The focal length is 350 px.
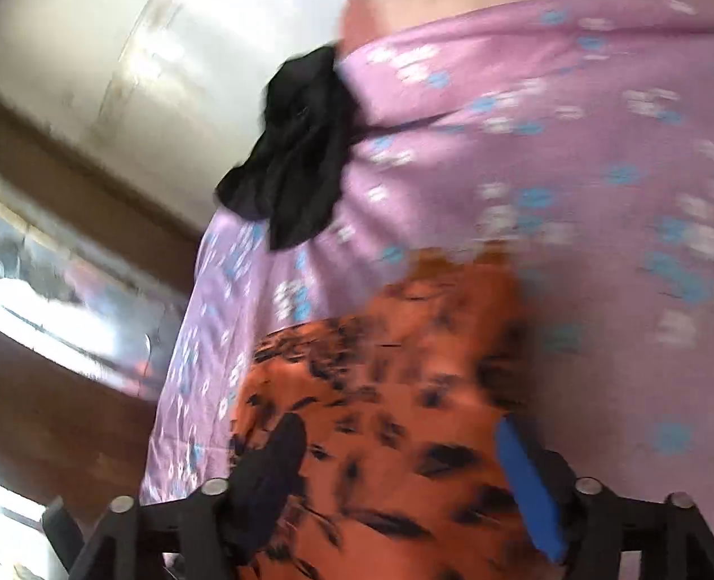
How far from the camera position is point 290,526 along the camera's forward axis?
0.593 ft

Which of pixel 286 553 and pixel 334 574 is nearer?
pixel 334 574

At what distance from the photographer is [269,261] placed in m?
0.509

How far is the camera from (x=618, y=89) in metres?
0.231

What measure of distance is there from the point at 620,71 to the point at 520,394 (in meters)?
0.354

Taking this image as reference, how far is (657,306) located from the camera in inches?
5.79

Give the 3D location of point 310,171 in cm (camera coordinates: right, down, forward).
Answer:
(-7.0, -17.1, 47.9)

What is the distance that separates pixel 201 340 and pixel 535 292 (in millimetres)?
555

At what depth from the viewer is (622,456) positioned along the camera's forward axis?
0.407 ft

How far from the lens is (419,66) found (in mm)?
372

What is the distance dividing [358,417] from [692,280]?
0.746 feet

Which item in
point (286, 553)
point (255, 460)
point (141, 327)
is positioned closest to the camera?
point (255, 460)

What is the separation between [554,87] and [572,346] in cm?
29.3

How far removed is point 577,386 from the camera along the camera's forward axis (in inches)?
6.39

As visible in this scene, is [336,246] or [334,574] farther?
[336,246]

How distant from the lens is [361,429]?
0.192 metres

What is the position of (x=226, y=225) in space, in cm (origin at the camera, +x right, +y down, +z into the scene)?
(-29.1, -14.5, 72.3)

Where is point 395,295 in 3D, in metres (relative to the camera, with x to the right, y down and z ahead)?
(0.026, 0.004, 0.230)

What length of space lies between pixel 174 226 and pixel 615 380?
122.8cm

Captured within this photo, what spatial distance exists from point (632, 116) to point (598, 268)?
178 millimetres

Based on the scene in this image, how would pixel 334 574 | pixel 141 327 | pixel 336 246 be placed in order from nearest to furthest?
pixel 334 574
pixel 336 246
pixel 141 327

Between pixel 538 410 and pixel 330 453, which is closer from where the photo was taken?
pixel 538 410

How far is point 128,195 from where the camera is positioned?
93.5 cm
